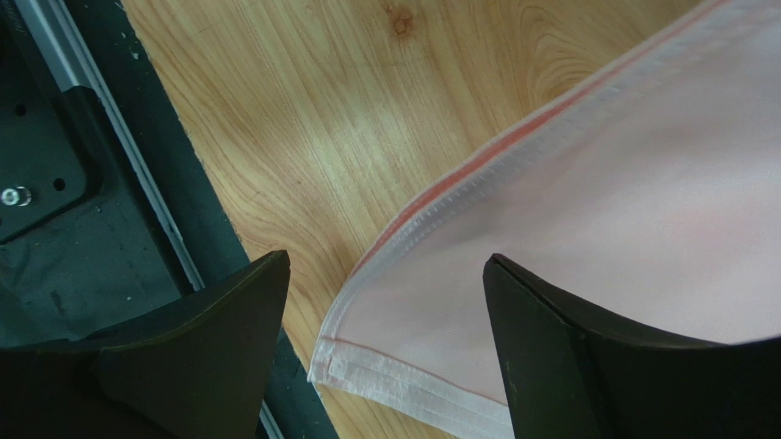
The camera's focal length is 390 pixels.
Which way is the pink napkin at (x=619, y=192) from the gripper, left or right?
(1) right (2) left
1

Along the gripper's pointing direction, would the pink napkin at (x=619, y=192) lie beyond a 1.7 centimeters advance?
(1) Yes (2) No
1

